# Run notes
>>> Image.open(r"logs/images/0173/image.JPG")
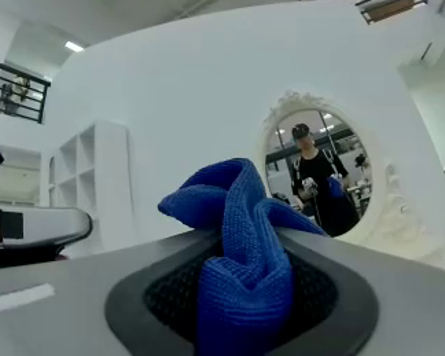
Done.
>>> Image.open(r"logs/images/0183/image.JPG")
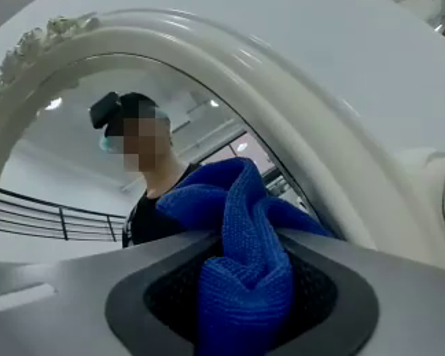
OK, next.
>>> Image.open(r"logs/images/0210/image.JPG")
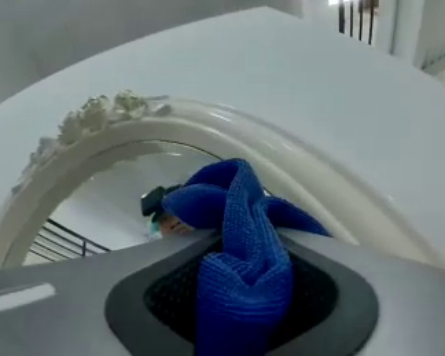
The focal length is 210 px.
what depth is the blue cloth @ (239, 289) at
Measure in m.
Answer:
0.08 meters
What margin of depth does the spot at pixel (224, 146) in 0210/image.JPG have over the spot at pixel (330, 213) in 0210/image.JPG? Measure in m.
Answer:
0.07 meters
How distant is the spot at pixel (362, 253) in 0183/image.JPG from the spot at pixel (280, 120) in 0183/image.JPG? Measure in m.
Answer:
0.08 meters
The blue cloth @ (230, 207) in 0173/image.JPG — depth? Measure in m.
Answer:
0.10 meters
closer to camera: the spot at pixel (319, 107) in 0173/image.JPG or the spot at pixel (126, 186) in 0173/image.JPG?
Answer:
the spot at pixel (319, 107) in 0173/image.JPG
